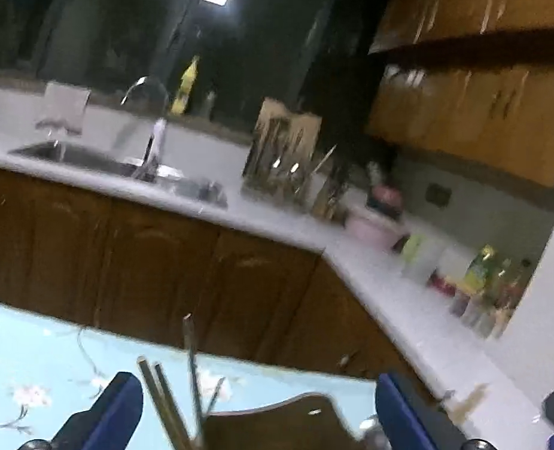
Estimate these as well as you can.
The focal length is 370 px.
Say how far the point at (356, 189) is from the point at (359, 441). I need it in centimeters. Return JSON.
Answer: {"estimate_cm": 170.0}
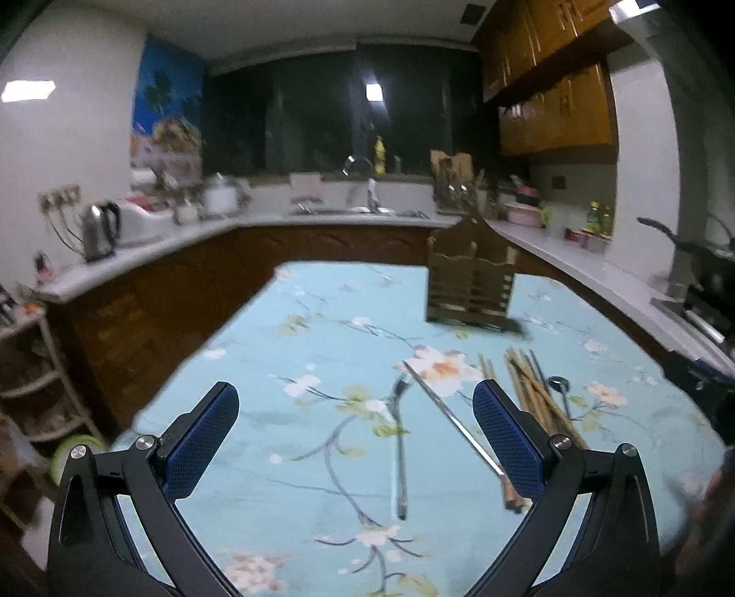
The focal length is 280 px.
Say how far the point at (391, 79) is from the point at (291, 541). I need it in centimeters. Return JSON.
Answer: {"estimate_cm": 244.5}
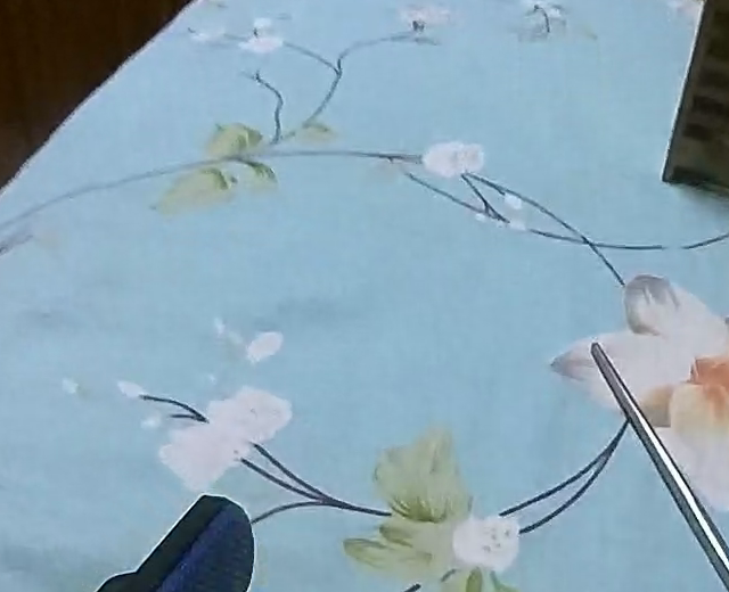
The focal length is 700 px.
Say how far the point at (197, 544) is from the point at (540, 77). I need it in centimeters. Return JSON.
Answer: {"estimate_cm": 37.6}
